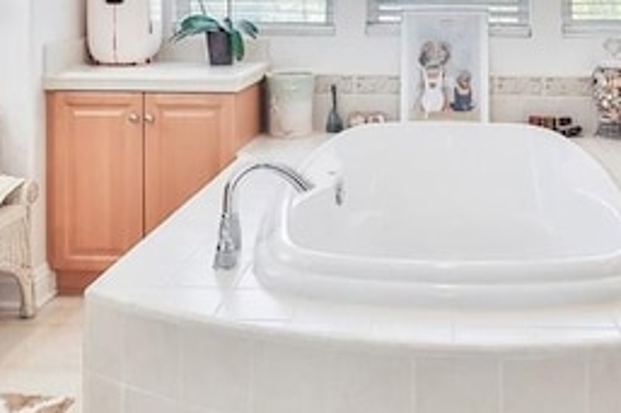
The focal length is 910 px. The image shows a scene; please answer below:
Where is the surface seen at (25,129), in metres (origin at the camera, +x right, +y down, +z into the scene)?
(-0.99, -0.28, 3.27)

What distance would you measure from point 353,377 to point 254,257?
0.45 meters

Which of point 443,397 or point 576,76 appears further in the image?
point 576,76

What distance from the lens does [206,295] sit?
5.74 feet

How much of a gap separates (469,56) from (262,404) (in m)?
2.28

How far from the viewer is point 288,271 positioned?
70.0 inches

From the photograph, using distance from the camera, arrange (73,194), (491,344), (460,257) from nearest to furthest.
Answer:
(491,344), (460,257), (73,194)

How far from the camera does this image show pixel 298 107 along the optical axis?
3.57 metres

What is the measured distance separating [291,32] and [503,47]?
2.89ft

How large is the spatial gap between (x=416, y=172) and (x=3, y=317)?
1.50 metres

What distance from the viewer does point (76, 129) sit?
11.0 ft

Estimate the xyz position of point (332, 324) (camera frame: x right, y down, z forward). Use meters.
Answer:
(0.04, 0.20, 1.59)

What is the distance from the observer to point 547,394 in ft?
4.92

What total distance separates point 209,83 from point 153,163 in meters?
0.36

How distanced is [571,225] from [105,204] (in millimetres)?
1687

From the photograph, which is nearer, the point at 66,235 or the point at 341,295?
the point at 341,295

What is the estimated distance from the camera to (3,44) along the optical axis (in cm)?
323

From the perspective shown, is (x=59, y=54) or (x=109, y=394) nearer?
(x=109, y=394)

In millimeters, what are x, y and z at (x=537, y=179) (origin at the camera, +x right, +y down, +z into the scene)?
(743, -87, 2938)

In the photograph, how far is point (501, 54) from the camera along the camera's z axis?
3.63 metres

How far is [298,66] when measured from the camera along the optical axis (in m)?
3.75

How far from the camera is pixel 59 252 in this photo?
3.45 metres

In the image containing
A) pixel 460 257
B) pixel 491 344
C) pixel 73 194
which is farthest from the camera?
pixel 73 194
